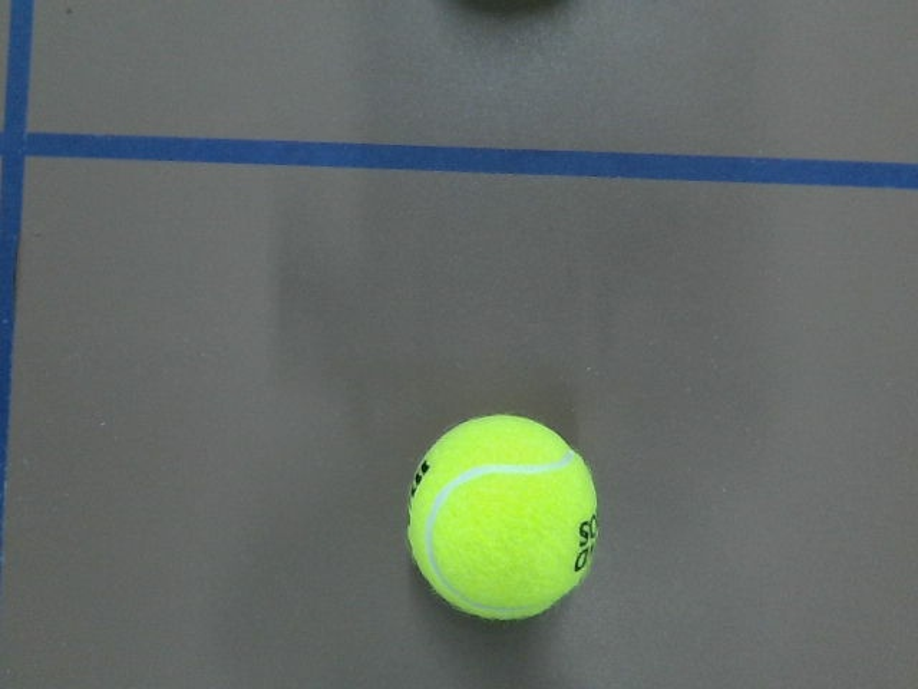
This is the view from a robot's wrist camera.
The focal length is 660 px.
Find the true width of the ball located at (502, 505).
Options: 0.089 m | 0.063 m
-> 0.063 m
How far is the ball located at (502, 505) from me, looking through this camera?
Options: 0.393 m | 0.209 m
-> 0.209 m
